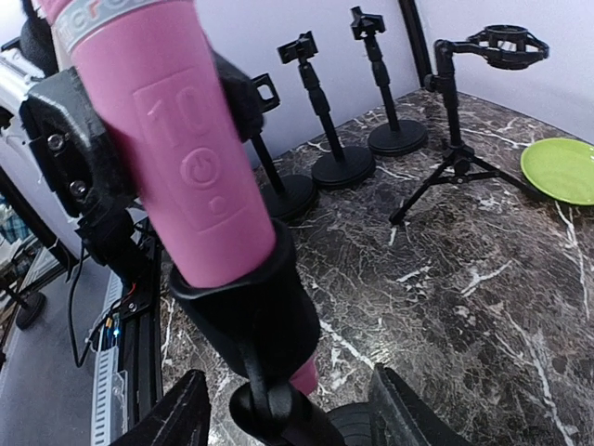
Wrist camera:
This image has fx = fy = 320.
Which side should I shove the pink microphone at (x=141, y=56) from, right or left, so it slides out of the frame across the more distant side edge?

Left.

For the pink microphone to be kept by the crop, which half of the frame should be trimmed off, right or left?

Right.

